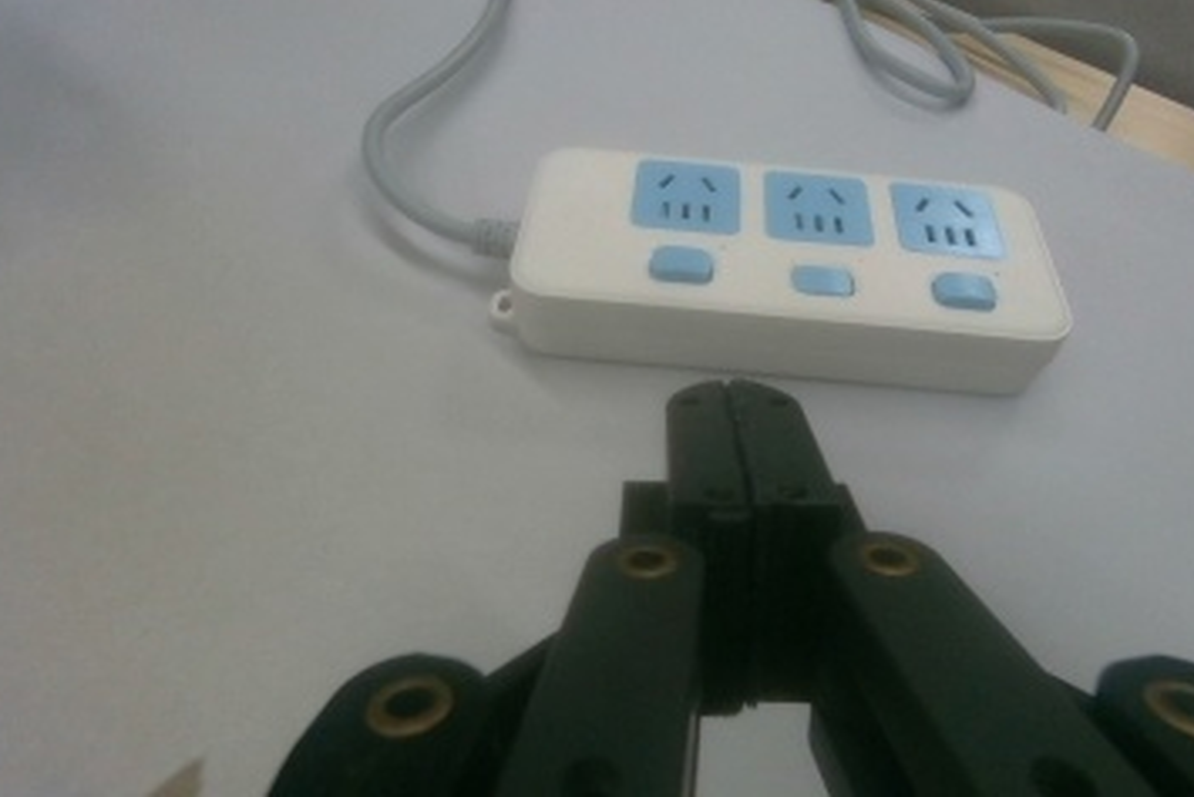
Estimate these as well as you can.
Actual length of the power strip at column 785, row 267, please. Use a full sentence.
Lengthwise, the power strip at column 785, row 267 comes in at around 16.5 cm.
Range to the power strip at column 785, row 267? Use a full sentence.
In this image, the depth of the power strip at column 785, row 267 is roughly 21.8 cm.
